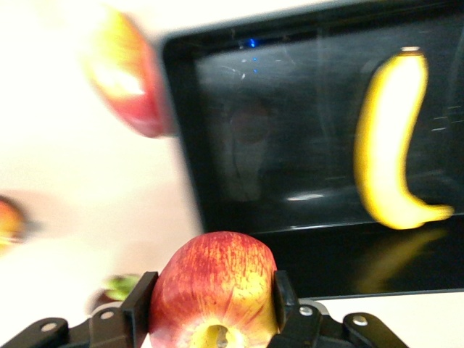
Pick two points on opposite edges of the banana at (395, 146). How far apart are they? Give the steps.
Real size: about 17.3 cm
Opposite edges: (381, 66), (410, 227)
Size in pixels = sqrt((410 - 381)^2 + (227 - 66)^2) = 164 px
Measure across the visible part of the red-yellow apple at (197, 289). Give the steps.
Real size: about 5.6 cm
Opposite edges: (154, 289), (271, 289)
Size in pixels = 271 - 154 = 117 px
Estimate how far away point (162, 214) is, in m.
0.351
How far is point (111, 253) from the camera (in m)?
0.384
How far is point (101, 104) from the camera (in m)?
0.296
